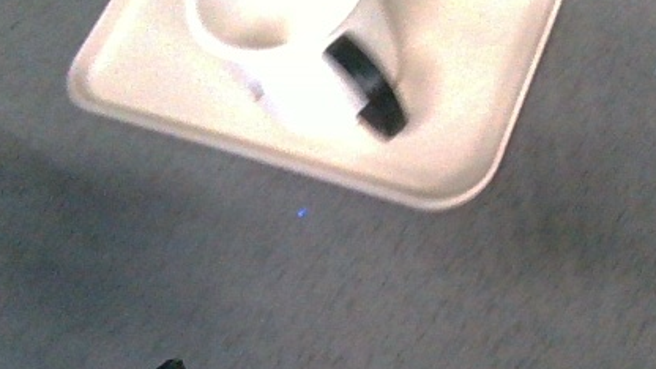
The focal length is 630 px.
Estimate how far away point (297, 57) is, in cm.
29.9
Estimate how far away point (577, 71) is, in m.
0.349
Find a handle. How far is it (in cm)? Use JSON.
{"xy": [382, 111], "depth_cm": 31.3}
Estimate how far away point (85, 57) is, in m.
0.436
